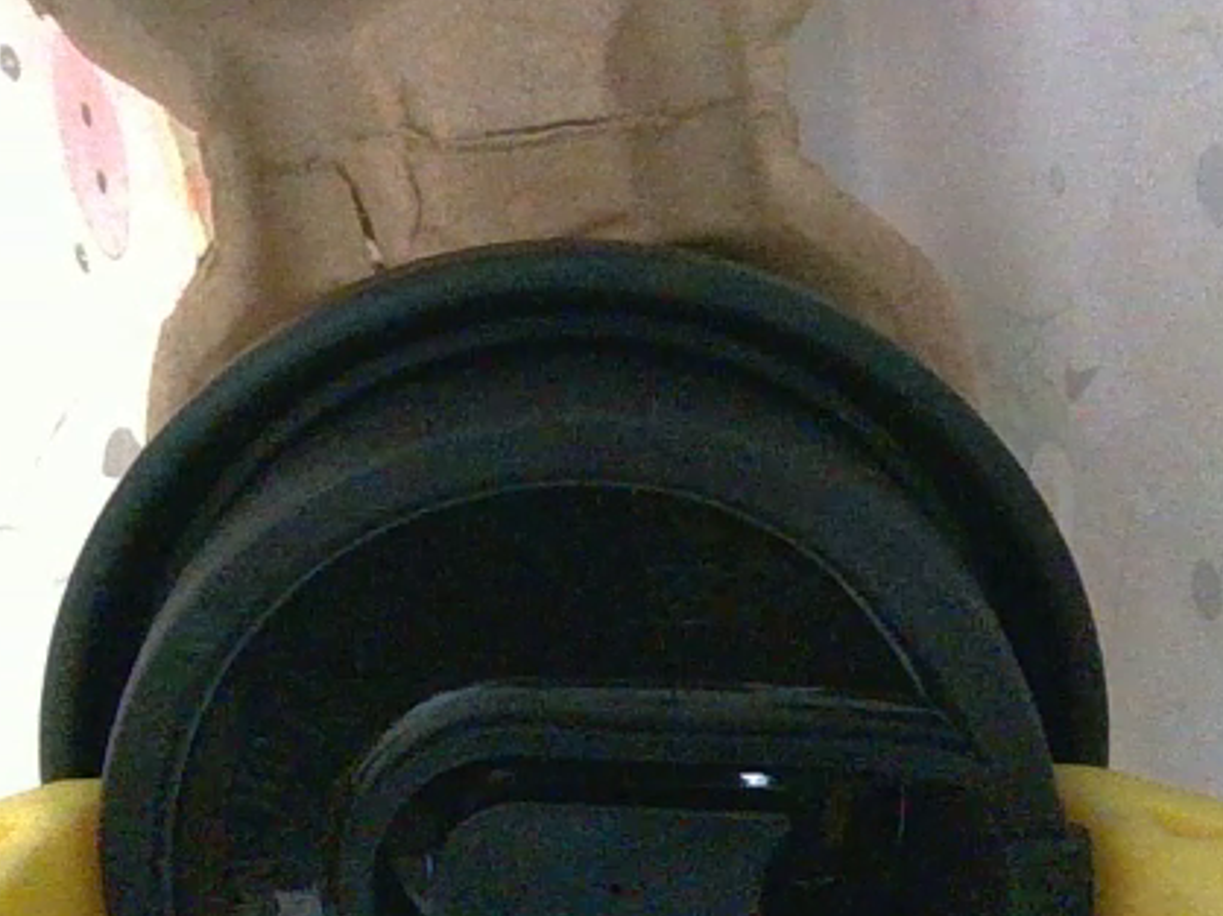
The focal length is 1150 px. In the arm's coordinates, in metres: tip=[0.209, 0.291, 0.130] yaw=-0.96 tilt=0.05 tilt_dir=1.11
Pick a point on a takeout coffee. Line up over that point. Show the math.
Takeout coffee: pixel (580, 692)
Where the gripper would land: (578, 832)
Offset right in the picture ≈ 0.001 m
Offset up in the picture ≈ 0.021 m
Picture right, in the arm's axes = (cos(yaw), sin(yaw)) = (cos(-0.96), sin(-0.96)) = (0.574, -0.819)
Picture up, in the arm's axes = (-sin(yaw), cos(yaw)) = (0.819, 0.574)
Move = offset right × picture right + offset up × picture up = 0.001 × (0.574, -0.819) + 0.021 × (0.819, 0.574) = (0.018, 0.011) m
Goal = tip + move = (0.209, 0.291) + (0.018, 0.011) = (0.227, 0.302) m
Distance to move = √(0.018² + 0.011²) = 0.021 m
Already lined up (within 0.02 m)? 0.021 ≥ 0.02, so no
